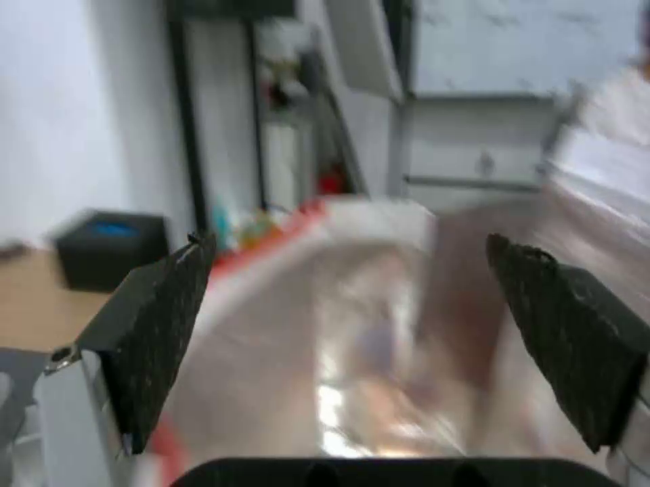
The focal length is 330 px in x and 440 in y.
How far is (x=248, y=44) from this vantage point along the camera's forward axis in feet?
4.194

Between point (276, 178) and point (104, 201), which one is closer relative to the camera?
point (104, 201)

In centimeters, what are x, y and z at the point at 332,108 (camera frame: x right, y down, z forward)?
(5.0, -76.6, 253.1)

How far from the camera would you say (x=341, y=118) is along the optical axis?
263.6 centimetres

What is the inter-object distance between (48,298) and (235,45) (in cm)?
87.8

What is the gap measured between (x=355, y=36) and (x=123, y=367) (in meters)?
1.659

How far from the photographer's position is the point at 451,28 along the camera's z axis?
234.1 cm

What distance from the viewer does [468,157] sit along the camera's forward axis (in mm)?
2783

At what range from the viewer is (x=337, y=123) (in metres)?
2.618

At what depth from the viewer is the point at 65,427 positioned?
6.1 cm

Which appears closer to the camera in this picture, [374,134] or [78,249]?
[78,249]

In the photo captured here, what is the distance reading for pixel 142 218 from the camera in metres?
0.754

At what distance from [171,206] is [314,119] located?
165.0 centimetres

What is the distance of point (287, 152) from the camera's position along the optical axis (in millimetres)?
1827

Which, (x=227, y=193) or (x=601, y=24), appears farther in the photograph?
(x=601, y=24)

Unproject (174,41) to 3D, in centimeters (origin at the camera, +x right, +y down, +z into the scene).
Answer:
(-34.6, -34.3, 75.1)

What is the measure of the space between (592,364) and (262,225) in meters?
1.103
